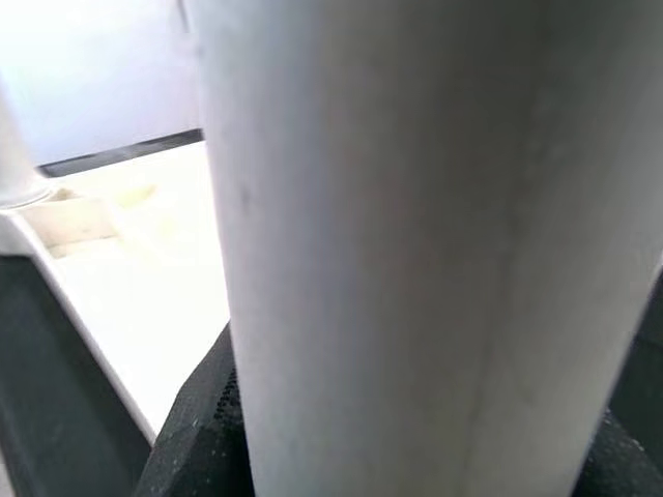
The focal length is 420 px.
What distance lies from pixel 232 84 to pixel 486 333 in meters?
0.04

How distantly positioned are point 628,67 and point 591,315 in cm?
2.8

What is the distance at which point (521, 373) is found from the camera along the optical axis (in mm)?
51

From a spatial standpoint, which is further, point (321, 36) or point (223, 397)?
point (223, 397)

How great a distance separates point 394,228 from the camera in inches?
1.75

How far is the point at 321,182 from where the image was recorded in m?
0.04

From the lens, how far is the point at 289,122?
4.4 centimetres

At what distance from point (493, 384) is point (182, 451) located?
0.04m

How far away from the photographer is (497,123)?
0.130 feet

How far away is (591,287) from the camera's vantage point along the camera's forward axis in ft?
0.16

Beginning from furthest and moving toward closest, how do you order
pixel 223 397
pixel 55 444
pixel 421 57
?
pixel 55 444
pixel 223 397
pixel 421 57

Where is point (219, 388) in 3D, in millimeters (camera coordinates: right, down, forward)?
(-18, 23, 66)

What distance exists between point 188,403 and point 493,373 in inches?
1.79

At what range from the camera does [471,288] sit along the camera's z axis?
4.6 centimetres

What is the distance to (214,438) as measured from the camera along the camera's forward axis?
0.06 meters

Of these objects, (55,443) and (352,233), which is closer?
(352,233)

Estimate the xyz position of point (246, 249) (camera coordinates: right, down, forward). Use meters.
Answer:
(-0.011, 0.001, 0.054)

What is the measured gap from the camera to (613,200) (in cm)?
4.4

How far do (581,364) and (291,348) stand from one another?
0.04 meters

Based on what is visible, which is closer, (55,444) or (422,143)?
(422,143)

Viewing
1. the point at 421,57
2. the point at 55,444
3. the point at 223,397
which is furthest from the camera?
the point at 55,444

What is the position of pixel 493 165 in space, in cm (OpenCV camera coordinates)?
(1.5, -0.8, 4.1)

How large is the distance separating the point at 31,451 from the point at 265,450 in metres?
0.17
